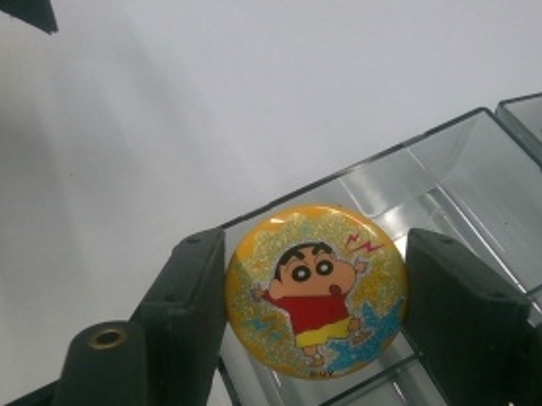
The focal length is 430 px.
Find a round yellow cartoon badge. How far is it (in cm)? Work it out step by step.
Location: (314, 278)
Opposite edges: (227, 291), (406, 291)
Apparent size = 406 - 227 = 179 px
Real size ≈ 3.6 cm
Distance from the camera = focal length × real size / apparent size = 430 × 3.6 / 179 = 8.6 cm
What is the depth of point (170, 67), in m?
0.240
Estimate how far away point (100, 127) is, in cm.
22.4
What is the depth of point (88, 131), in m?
0.224
